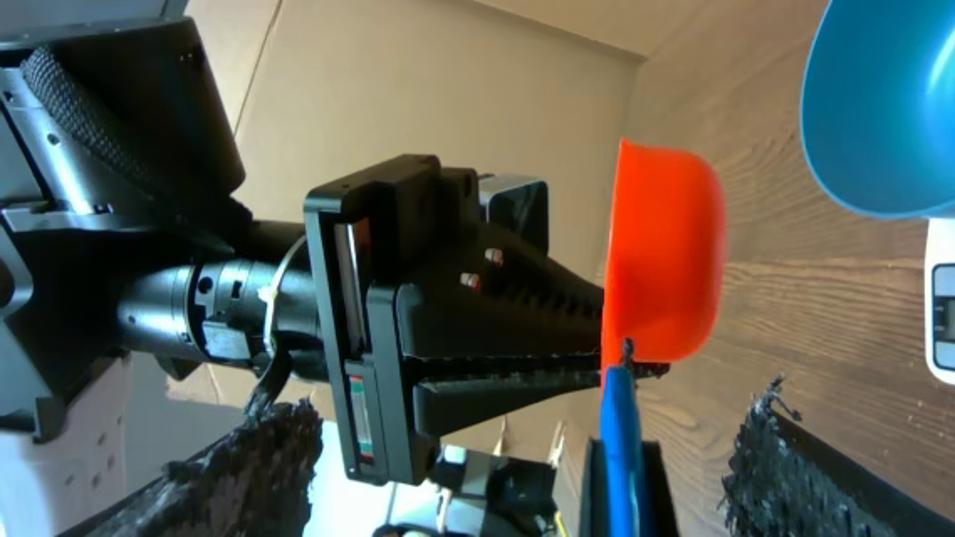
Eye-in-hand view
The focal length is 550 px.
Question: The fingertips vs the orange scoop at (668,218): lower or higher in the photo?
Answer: The fingertips are lower in the photo.

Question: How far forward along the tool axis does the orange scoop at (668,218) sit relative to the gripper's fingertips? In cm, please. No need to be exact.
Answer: About 3 cm, forward only.

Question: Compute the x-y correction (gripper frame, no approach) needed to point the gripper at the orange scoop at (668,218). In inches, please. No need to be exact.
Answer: It's 1 in right and 1 in up.

